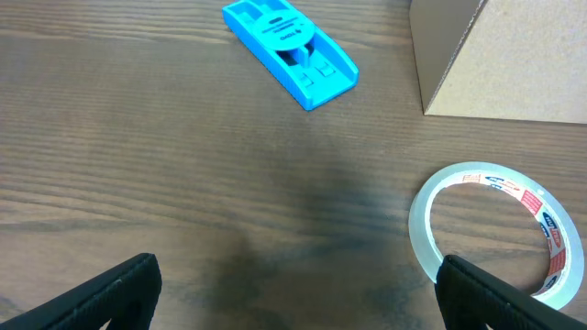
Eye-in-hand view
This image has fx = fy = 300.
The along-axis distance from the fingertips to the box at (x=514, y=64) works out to 11.9 cm.
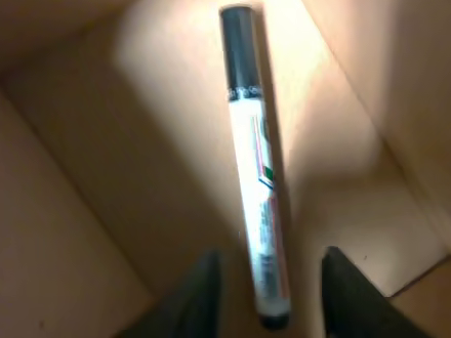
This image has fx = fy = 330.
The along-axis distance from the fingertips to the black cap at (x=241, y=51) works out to 5.9 cm.
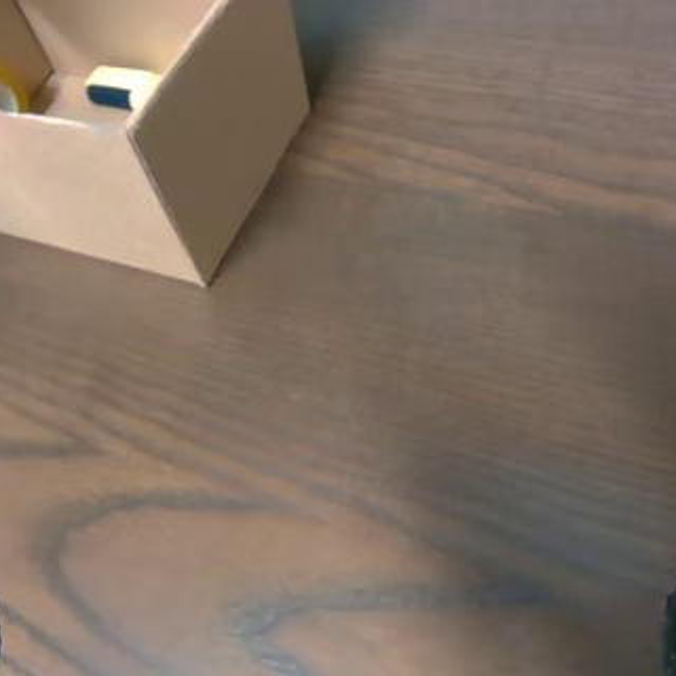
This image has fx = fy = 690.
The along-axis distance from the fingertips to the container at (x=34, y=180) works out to 25.1 cm.
